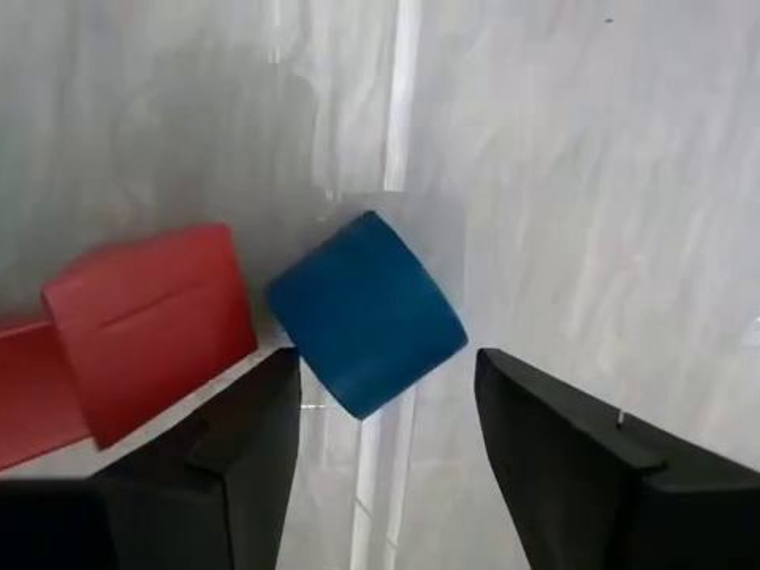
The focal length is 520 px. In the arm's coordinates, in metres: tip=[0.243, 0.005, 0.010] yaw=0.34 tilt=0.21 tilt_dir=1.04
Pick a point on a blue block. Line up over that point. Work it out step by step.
Blue block: at (368, 331)
Spot straight below the gripper: (383, 372)
Gap right in the image: about -0.005 m
Gap up in the image: about 0.011 m
Image right, in the arm's axes = (cos(yaw), sin(yaw)) = (cos(0.34), sin(0.34)) = (0.943, 0.333)
Image up, in the arm's axes = (-sin(yaw), cos(yaw)) = (-0.333, 0.943)
Move = gap right * image right + gap up * image up = -0.005 * (0.943, 0.333) + 0.011 * (-0.333, 0.943) = (-0.008, 0.009) m
New position = tip + move = (0.243, 0.005) + (-0.008, 0.009) = (0.235, 0.014) m
Distance to move = sqrt((-0.008)^2 + 0.009^2) = 0.012 m
Lined up before the move (within 0.02 m)? 0.012 < 0.02, so yes
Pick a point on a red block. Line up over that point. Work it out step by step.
Red block: at (154, 323)
Spot straight below the gripper: (383, 372)
Gap right in the image: about -0.046 m
Gap up in the image: about 0.014 m
Image right, in the arm's axes = (cos(yaw), sin(yaw)) = (cos(0.34), sin(0.34)) = (0.943, 0.333)
Image up, in the arm's axes = (-sin(yaw), cos(yaw)) = (-0.333, 0.943)
Move = gap right * image right + gap up * image up = -0.046 * (0.943, 0.333) + 0.014 * (-0.333, 0.943) = (-0.048, -0.002) m
New position = tip + move = (0.243, 0.005) + (-0.048, -0.002) = (0.195, 0.003) m
Distance to move = sqrt((-0.048)^2 + (-0.002)^2) = 0.048 m
Lined up before the move (within 0.02 m)? 0.048 >= 0.02, so no
